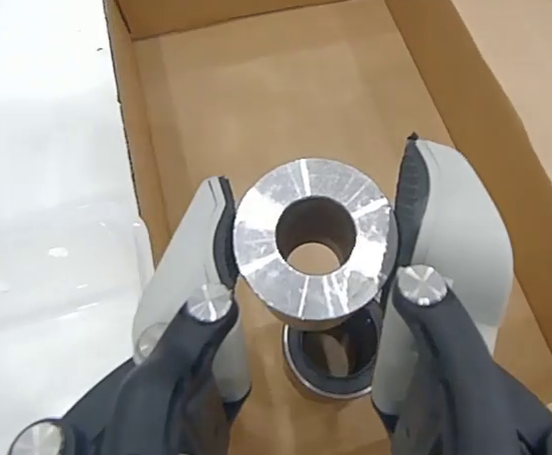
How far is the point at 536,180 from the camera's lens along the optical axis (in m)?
0.250

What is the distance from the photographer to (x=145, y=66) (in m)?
0.345

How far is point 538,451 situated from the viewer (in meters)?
0.071

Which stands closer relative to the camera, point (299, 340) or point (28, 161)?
point (299, 340)

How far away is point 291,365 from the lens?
0.693ft

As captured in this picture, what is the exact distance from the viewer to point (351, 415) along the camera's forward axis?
10.50 inches

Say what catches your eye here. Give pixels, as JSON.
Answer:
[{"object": "steel ring", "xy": [267, 243]}]

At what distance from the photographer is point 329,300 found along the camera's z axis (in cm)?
10.6

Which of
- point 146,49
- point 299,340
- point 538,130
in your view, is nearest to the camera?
point 299,340

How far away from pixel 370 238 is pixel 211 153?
0.746ft

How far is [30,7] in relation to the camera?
0.370 m

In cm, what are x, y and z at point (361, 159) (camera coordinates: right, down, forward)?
(5.6, -4.6, 31.8)

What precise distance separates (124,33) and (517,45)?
268mm

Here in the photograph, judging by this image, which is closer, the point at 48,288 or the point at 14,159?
the point at 48,288

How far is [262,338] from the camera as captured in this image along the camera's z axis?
28.2cm

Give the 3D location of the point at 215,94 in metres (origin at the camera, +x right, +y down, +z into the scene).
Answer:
(-0.045, -0.094, 0.337)

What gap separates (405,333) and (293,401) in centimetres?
19.5

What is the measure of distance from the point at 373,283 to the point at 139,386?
0.171 ft
